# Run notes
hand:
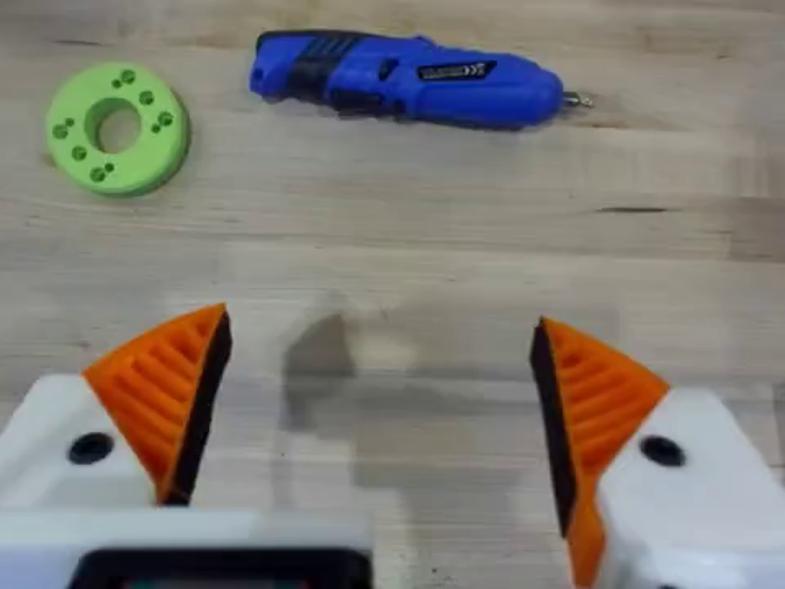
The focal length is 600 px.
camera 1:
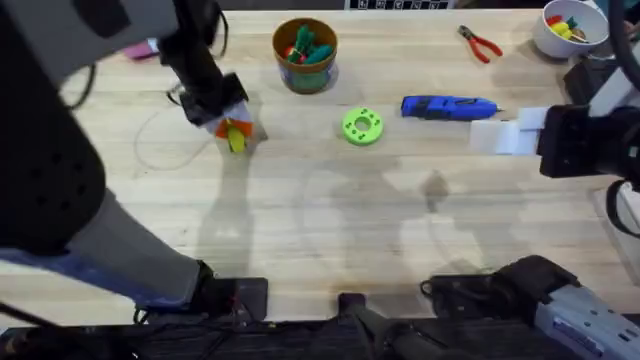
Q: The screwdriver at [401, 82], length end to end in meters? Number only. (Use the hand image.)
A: 0.231
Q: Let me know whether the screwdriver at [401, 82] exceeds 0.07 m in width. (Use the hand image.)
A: No.
